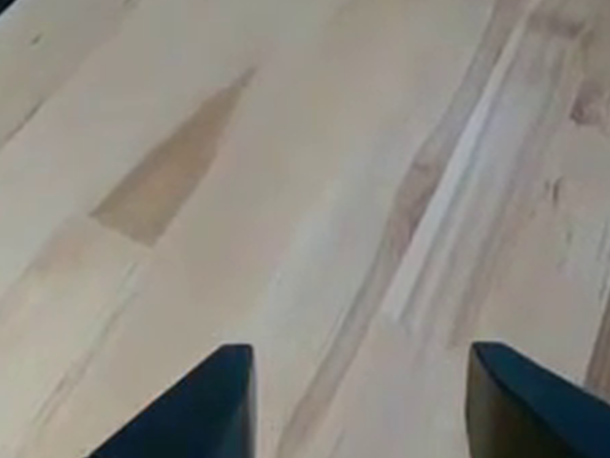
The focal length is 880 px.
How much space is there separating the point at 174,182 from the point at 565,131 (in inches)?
7.81

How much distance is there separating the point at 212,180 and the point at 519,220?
14.1 cm

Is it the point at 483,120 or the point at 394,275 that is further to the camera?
the point at 483,120

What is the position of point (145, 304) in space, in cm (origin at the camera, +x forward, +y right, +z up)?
(34.9, -6.4, -3.0)

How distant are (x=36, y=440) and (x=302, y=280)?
0.403 feet

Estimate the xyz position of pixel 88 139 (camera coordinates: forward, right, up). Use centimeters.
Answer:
(39.3, -9.8, 4.0)

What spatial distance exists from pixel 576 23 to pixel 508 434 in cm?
44.7

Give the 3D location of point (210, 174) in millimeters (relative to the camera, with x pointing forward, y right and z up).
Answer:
(392, -43, 24)

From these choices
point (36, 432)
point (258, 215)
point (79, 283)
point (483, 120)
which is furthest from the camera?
point (483, 120)

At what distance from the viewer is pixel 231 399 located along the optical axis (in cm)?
8.7

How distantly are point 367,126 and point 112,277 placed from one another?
0.480 feet

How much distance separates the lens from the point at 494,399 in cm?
9.4

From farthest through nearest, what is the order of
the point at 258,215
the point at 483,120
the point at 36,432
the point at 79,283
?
1. the point at 483,120
2. the point at 258,215
3. the point at 79,283
4. the point at 36,432

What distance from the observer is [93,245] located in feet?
1.187

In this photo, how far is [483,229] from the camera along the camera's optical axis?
39.9cm

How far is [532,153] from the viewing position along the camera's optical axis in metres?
0.430

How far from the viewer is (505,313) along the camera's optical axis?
14.73 inches

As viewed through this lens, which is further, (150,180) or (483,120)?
(483,120)

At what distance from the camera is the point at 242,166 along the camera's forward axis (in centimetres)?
39.8

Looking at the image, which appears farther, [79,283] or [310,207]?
[310,207]

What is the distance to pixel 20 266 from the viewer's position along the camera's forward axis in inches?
13.79

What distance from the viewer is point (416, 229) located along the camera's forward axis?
39.3 centimetres

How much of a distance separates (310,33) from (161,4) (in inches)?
3.09
